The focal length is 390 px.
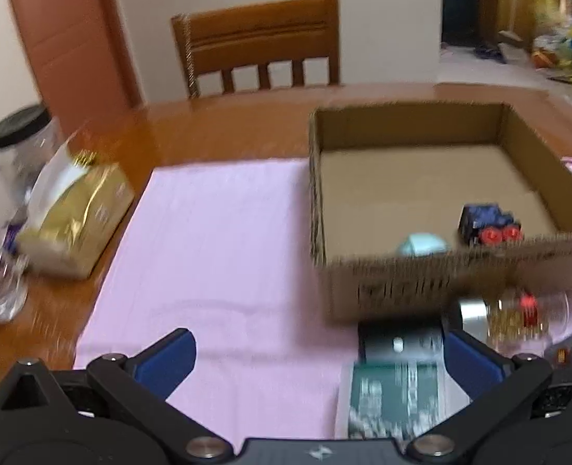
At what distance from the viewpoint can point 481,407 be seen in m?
0.07

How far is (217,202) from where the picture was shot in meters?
0.44

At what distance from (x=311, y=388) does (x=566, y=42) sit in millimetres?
3685

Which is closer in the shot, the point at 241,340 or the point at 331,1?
the point at 241,340

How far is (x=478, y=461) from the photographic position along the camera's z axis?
5.0cm

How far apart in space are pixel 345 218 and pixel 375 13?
189.4cm

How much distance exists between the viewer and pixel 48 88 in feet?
4.60

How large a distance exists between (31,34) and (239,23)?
113.4cm

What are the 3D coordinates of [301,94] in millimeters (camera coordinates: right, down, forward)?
(23, -236, 637)

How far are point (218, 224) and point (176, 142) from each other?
22.2 centimetres

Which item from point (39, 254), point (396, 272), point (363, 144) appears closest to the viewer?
point (396, 272)

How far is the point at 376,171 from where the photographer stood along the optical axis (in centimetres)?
42.2

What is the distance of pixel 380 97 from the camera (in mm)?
601

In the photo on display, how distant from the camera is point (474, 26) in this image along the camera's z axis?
330.1cm

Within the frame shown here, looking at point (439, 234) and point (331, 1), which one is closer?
point (439, 234)

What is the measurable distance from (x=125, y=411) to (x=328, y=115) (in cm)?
40.9

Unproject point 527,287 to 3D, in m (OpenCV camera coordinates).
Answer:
(0.193, 0.044, 0.267)

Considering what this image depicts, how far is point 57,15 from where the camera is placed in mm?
1392

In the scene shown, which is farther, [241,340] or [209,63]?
[209,63]

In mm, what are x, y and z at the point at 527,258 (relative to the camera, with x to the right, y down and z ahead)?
(177, 18, 244)

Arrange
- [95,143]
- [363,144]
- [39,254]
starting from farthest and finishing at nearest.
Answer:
[95,143] → [363,144] → [39,254]

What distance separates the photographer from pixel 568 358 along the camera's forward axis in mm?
209

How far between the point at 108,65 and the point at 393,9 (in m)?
1.58
